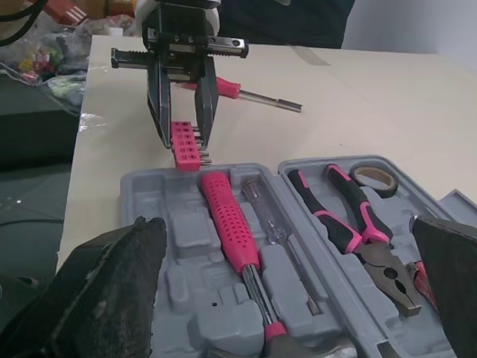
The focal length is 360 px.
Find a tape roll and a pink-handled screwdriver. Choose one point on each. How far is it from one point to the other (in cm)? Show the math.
Tape roll: at (373, 178), depth ≈ 34.2 cm
Pink-handled screwdriver: at (228, 89), depth ≈ 47.0 cm
Gap in the image plane ≈ 19.4 cm
Depth gap = 47.0 − 34.2 = 12.8 cm
Straight-line distance = √(gap in the image plane² + depth gap²) = √(19.4² + 12.8²) = 23.2 cm
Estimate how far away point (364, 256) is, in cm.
24.2
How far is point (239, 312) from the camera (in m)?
0.193
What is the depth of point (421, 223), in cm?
9.7
